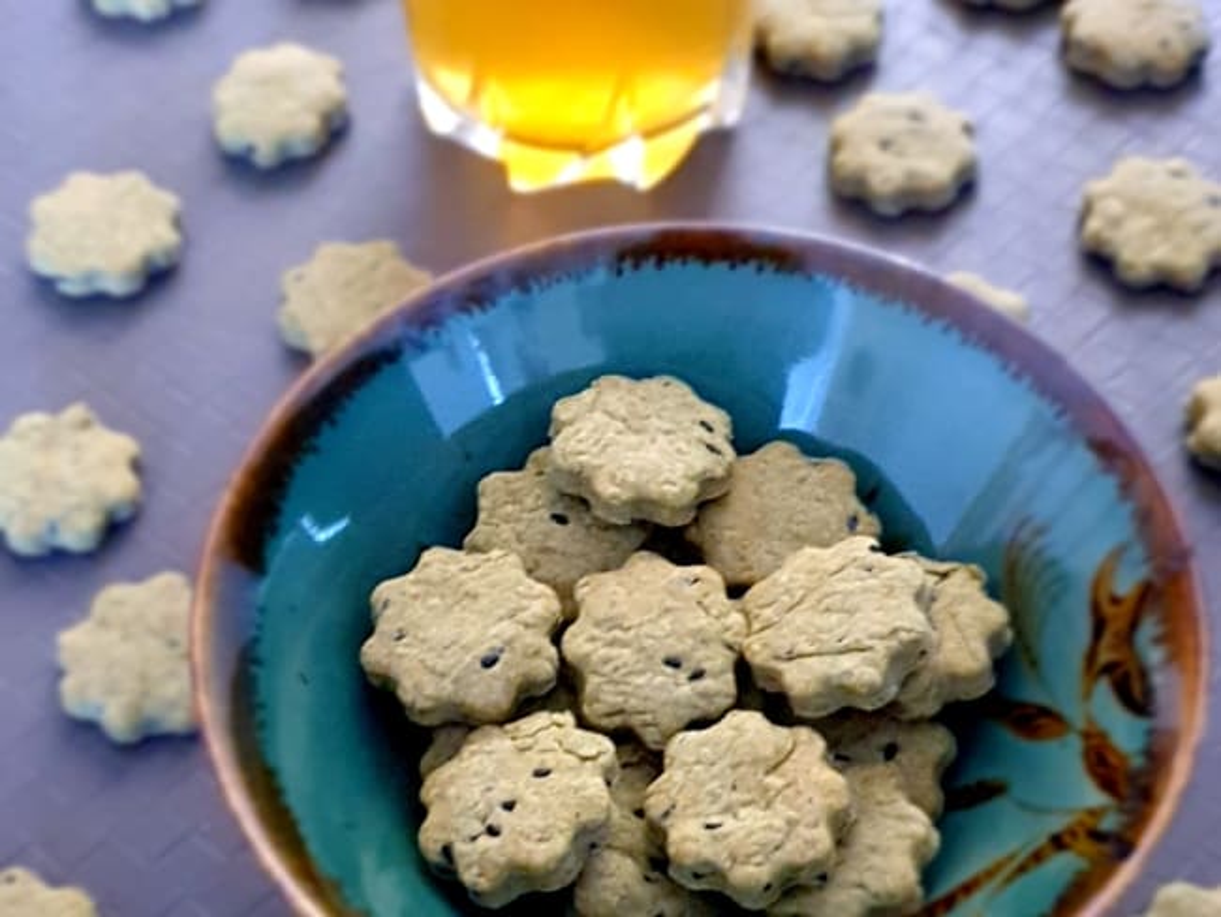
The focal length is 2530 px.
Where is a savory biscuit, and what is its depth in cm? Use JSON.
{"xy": [463, 637], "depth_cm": 43.5}
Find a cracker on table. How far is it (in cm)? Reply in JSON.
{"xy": [132, 660], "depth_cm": 51.5}
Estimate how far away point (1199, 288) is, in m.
0.567
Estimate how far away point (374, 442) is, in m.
0.448
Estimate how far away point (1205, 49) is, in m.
0.606
